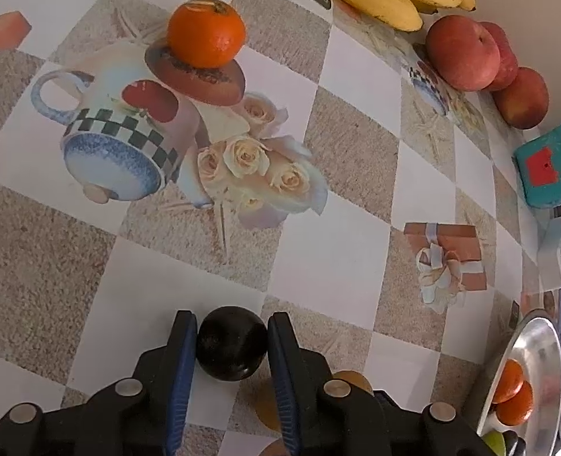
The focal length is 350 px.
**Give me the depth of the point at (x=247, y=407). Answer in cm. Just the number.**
13.6

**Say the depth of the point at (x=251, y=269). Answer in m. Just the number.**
0.151

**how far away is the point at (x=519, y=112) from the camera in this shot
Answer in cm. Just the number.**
34.0

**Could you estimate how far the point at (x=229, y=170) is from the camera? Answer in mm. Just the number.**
156

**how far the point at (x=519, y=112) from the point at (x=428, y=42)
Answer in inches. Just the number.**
6.6

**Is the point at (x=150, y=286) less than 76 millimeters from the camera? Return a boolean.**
False

